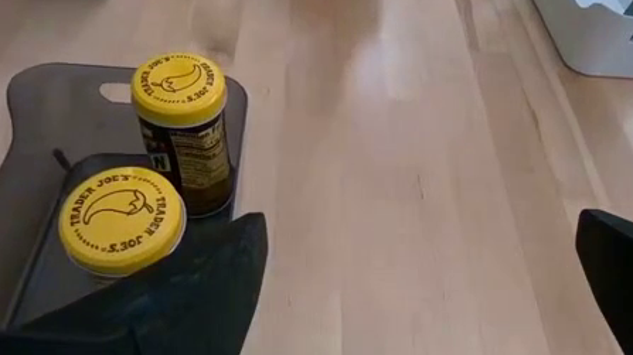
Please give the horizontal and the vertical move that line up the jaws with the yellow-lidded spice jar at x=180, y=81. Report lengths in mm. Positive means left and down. [+113, -8]
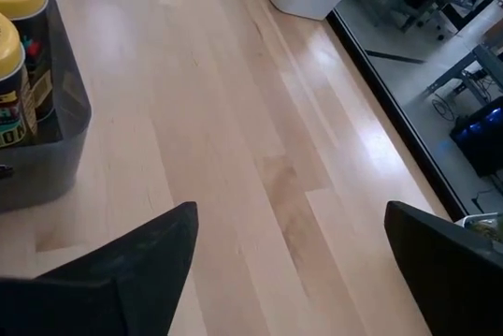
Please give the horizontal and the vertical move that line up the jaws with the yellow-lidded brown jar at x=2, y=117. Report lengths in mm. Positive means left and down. [+143, -26]
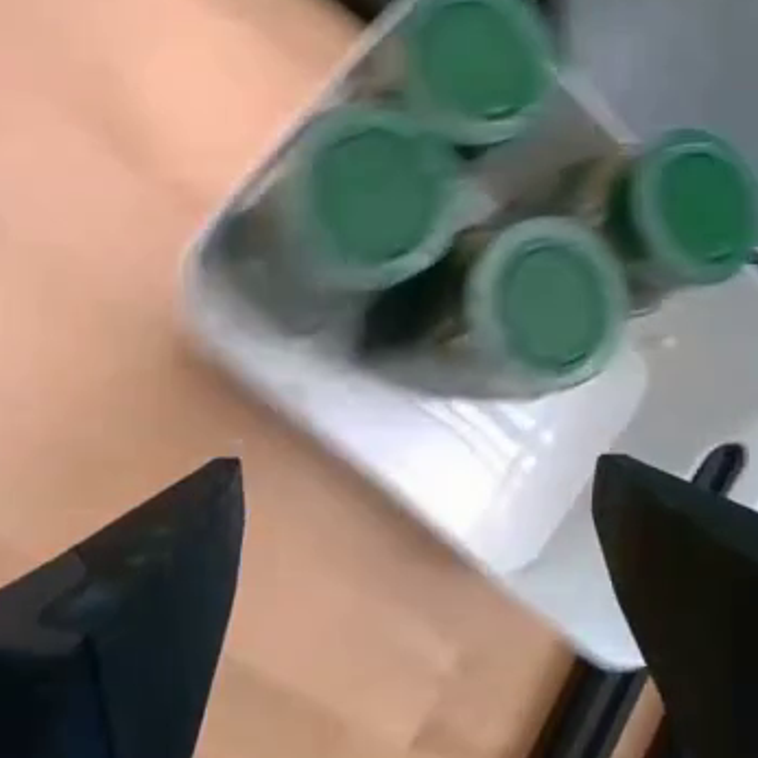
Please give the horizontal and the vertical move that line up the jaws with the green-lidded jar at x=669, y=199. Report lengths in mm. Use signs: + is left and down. [-79, -33]
